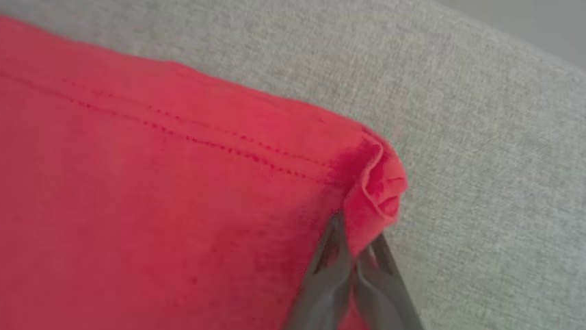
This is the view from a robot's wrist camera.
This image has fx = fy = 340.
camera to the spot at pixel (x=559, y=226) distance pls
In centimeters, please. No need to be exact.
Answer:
The spot at pixel (x=559, y=226) sits about 12 cm away.
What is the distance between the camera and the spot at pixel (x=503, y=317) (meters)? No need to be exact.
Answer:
About 0.11 m.
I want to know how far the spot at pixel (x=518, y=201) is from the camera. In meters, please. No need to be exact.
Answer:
It's about 0.12 m away.
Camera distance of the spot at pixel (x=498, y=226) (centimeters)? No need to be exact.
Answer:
About 12 cm.
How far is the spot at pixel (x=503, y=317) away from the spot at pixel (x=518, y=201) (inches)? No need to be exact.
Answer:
Around 2 in, point to point.
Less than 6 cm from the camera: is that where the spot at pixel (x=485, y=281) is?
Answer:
no
